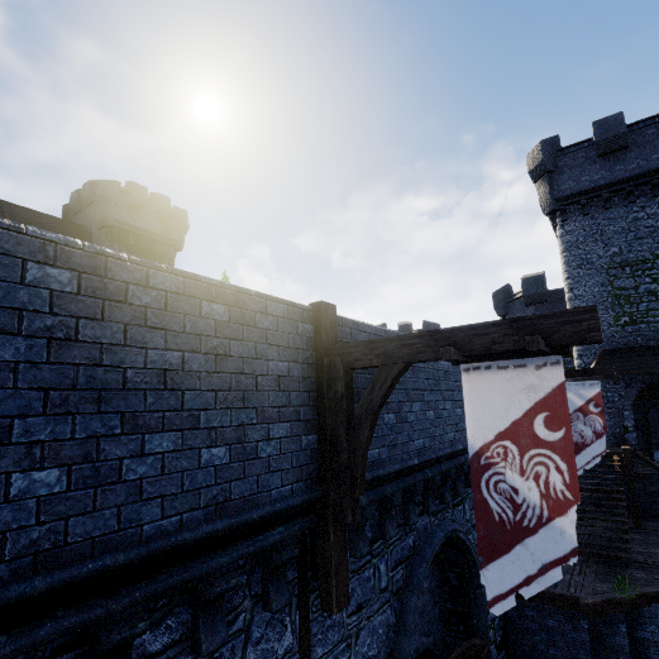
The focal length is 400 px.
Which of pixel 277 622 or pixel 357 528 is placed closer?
pixel 277 622

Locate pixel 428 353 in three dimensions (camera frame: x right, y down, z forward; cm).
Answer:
(114, 29, 466)

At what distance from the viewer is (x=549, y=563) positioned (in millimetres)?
4088

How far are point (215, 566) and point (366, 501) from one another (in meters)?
2.95

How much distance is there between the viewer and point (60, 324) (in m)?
3.11

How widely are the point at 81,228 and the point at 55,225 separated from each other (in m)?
2.18

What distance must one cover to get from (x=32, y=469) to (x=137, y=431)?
0.77 metres

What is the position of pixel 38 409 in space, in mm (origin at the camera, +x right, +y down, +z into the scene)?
(-2079, 577, 2906)

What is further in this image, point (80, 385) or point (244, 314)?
point (244, 314)

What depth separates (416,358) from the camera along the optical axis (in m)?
4.73

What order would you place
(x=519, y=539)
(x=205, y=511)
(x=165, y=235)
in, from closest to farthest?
(x=205, y=511) < (x=519, y=539) < (x=165, y=235)

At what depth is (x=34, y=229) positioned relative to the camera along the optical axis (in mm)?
3104

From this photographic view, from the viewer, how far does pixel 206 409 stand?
405 cm

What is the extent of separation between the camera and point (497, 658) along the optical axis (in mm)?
11443

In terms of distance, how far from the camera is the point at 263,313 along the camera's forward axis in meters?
4.93

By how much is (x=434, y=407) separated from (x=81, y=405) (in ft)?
24.0

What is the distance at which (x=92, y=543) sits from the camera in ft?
9.96

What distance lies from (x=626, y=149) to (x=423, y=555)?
74.8 feet

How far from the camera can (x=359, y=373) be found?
661 centimetres

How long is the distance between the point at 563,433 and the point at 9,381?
16.1 ft

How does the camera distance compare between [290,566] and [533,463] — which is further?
[290,566]

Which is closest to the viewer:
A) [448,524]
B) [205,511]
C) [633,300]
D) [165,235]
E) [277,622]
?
[205,511]

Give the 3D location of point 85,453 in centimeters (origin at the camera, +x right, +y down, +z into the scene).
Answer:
(-187, 96, 310)
